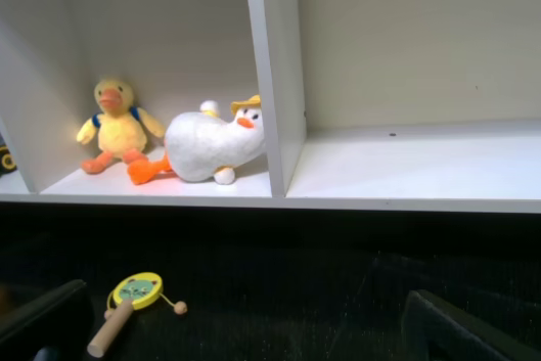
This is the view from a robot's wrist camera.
Which way should the gripper move sideways to get away from the round yellow rattle, left or right?
=> right
To get the white goose plush located at (x=211, y=144) over to the yellow duck plush located at (x=123, y=137), would it have to go right or left in the image?
=> left
In the image, to move the white goose plush located at (x=211, y=144) to the round yellow rattle, is the direction down or up?
=> down
